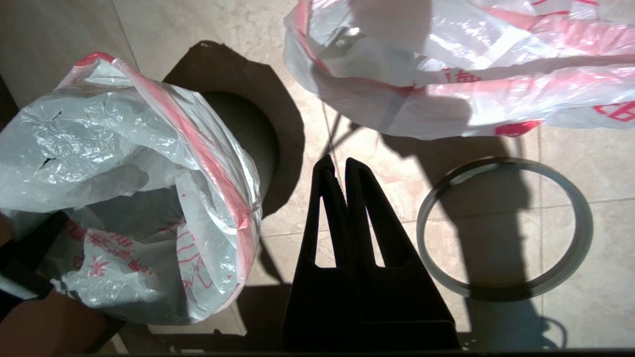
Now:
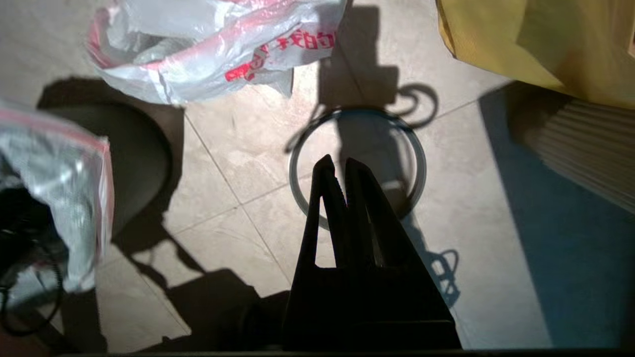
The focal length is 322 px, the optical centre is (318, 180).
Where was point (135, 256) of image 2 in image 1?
hidden
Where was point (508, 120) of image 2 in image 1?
out of view
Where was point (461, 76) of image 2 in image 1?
out of view
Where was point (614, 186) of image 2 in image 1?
out of view
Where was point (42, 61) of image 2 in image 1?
[191, 22]
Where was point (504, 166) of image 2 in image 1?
out of view
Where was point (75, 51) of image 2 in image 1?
[231, 20]
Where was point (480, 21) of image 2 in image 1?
out of view
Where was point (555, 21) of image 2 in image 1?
out of view
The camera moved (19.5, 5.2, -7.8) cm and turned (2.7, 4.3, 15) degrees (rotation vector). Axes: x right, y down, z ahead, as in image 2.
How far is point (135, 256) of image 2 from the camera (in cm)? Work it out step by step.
Match in image 1: hidden, so can't triangulate
Depth by eye ≈ 71.3 cm
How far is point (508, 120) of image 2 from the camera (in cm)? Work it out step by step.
Match in image 1: out of view, so can't triangulate
Depth by eye ≈ 58.1 cm
